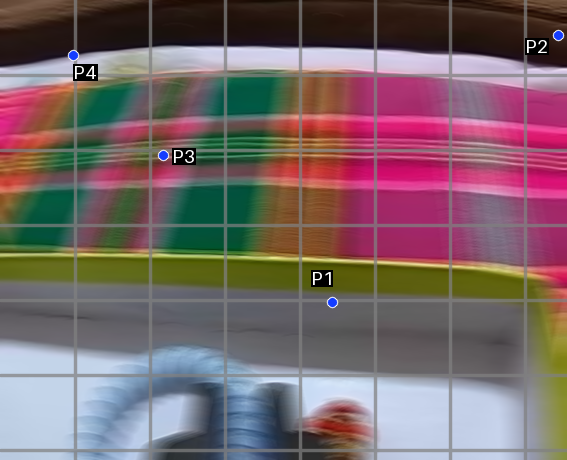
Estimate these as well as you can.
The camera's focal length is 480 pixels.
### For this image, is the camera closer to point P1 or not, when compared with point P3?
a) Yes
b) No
a

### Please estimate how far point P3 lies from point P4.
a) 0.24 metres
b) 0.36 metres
a

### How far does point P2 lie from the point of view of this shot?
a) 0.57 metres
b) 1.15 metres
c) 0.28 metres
c

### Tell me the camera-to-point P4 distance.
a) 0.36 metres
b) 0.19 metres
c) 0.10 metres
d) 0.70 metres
a

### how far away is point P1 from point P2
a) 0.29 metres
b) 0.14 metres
a

